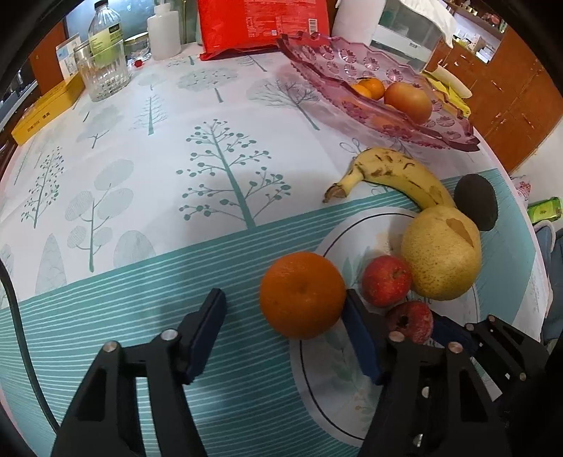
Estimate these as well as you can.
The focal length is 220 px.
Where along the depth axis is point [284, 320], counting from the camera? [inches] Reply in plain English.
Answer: From the lens, point [284, 320] is about 3.9 in away.
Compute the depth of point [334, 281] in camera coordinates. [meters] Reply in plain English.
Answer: The depth of point [334, 281] is 0.104 m.
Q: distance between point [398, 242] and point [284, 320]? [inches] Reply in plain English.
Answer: Point [398, 242] and point [284, 320] are 4.7 in apart.
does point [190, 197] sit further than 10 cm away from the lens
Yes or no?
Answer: Yes.
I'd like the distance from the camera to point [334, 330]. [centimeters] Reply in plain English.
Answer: Measured from the camera, point [334, 330] is 12.5 cm away.
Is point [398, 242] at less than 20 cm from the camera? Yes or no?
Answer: Yes.
